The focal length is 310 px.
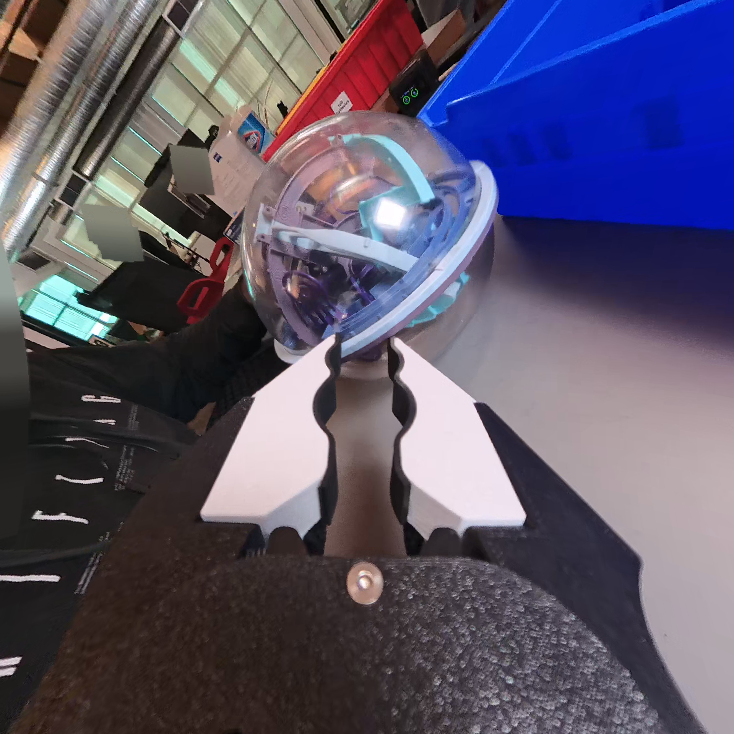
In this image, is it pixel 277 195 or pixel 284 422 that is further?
pixel 277 195

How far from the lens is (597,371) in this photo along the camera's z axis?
0.152m

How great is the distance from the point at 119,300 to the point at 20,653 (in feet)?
3.951

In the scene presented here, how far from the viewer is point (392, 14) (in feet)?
1.964

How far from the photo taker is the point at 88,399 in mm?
345

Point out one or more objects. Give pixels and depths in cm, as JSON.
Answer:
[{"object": "blue bin", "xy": [615, 119], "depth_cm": 13.1}, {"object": "pale grey table", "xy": [596, 437], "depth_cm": 13.9}]

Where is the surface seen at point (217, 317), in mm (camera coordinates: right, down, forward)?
(-205, -69, 423)

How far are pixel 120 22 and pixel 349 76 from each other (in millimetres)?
6179

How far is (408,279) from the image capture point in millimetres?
139

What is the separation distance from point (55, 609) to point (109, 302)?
1.171 m

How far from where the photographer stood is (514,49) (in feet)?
0.706

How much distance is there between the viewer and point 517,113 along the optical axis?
158 millimetres

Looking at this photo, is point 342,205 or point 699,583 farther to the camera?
point 342,205

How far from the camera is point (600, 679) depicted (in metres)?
0.040

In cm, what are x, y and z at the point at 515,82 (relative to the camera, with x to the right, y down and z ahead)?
(6.9, -13.2, 14.3)

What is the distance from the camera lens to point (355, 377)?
7.42 inches

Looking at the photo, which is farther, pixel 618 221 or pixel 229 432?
pixel 618 221

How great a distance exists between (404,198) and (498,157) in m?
0.103
